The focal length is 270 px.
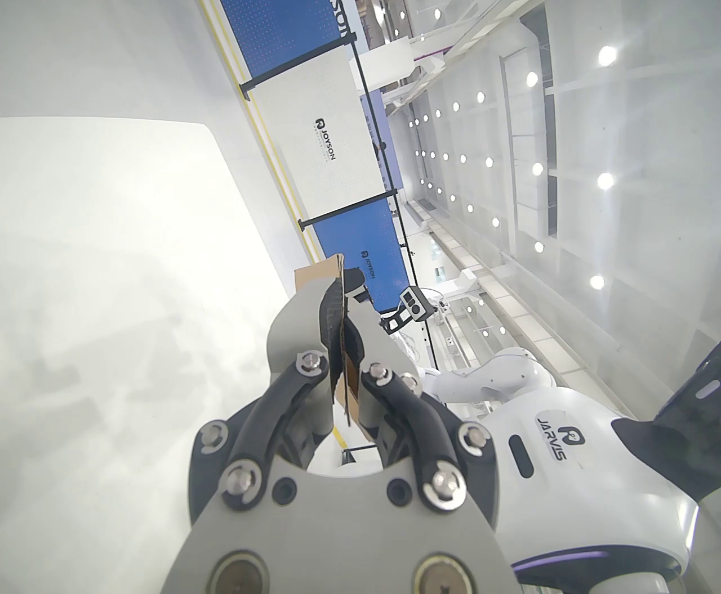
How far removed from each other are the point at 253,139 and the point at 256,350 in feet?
8.740

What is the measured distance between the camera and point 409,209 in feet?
24.871

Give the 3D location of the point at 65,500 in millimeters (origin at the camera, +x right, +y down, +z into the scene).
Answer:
(-243, 172, 205)

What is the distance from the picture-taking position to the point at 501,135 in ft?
16.580

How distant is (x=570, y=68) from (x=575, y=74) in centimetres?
12.2

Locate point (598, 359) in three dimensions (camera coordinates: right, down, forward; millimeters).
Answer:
(4330, 977, 4347)

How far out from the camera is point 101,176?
0.320 metres

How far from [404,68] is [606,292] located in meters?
4.866

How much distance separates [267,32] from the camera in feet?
7.700

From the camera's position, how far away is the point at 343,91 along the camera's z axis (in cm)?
255.9

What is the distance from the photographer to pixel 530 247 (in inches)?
212.34

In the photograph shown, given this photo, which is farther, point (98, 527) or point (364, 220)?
point (364, 220)

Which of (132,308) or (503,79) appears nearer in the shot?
(132,308)

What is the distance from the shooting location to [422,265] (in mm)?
6979

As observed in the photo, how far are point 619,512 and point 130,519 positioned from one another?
1.882 ft

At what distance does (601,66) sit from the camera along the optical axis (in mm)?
3035

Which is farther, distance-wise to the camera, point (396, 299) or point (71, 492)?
point (396, 299)
